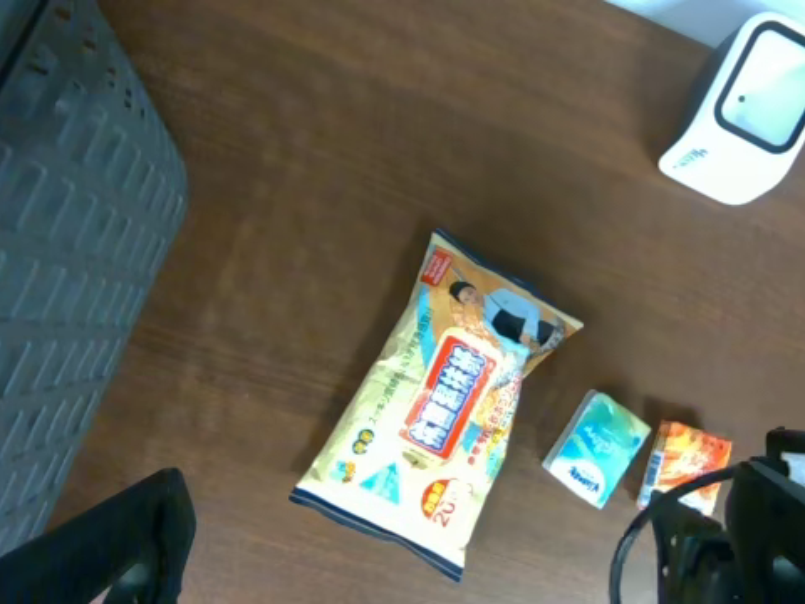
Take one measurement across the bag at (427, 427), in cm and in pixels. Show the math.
Real size: about 21.2 cm
Edge pixels: (376, 535), (501, 276)
Size in the image = sqrt((501 - 376)^2 + (535 - 276)^2) = 288 px
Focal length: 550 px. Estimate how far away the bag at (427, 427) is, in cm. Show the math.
Distance = focal length * real size / size in the image = 550 * 21.2 / 288 = 40.5 cm
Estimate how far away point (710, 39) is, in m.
0.506
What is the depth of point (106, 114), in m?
0.244
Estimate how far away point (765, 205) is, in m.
0.503
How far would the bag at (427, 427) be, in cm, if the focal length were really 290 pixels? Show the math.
Distance = focal length * real size / size in the image = 290 * 21.2 / 288 = 21.3 cm
